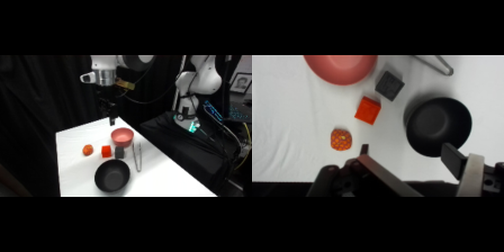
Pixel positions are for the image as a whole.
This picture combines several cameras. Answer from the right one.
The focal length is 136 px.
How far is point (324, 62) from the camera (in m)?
0.350
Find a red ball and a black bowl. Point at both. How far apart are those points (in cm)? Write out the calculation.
Red ball: pixel (340, 140), depth ≈ 40.3 cm
Black bowl: pixel (438, 125), depth ≈ 42.6 cm
Gap in the image plane ≈ 30.3 cm
Depth gap = 42.6 - 40.3 = 2.3 cm
Straight-line distance = √(gap in the image plane² + depth gap²) = √(30.3² + 2.3²) = 30.4 cm
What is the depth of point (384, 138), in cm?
44.9
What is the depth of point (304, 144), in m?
0.456
